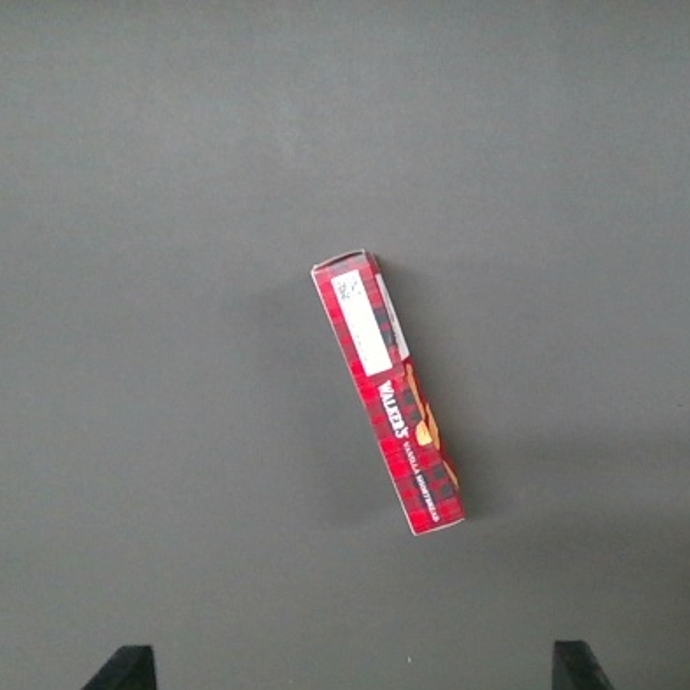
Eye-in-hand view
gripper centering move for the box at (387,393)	Right 0.2 in, up 0.9 in.
